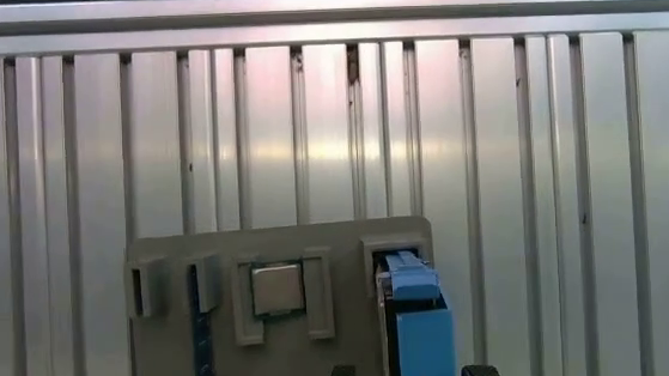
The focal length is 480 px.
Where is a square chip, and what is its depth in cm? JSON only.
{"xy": [277, 289], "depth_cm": 31.3}
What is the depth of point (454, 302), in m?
0.33
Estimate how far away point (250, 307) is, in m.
0.31
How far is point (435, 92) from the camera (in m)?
0.34
